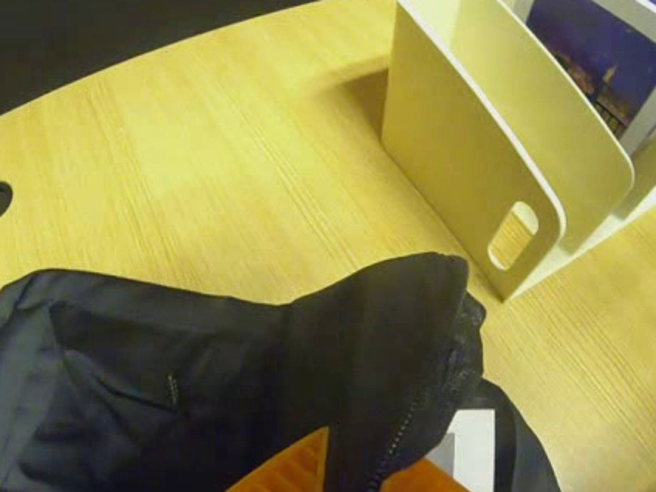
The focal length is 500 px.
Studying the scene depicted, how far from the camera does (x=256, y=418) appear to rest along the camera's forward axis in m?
0.325

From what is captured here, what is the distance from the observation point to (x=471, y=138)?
1.192 feet

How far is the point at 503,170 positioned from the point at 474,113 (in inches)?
2.08

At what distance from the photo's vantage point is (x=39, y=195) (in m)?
0.470

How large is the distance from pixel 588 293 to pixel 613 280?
1.46 inches

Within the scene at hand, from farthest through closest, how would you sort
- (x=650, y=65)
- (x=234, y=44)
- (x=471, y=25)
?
(x=234, y=44), (x=471, y=25), (x=650, y=65)

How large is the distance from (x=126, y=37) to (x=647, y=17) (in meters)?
0.555

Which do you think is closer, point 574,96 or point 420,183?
point 574,96

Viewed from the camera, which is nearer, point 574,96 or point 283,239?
point 574,96

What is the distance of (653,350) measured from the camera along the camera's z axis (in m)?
0.400

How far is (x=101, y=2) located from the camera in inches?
17.81

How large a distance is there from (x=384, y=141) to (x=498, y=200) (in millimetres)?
177

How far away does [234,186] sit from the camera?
48.1cm

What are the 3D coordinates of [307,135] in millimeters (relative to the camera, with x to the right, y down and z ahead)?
(-23, -135, 517)

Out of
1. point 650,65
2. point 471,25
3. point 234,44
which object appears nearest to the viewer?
point 650,65

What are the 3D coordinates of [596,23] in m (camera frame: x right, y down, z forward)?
(0.220, -0.208, 0.326)

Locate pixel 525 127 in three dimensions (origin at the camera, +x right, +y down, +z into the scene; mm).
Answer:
(184, -126, 425)

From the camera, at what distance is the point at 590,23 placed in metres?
0.331

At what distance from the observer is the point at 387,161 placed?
502mm

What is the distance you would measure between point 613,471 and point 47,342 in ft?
1.609

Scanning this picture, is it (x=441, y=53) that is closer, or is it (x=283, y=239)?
(x=441, y=53)

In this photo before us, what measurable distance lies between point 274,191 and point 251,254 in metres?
0.081

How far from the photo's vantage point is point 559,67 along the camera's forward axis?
353 mm
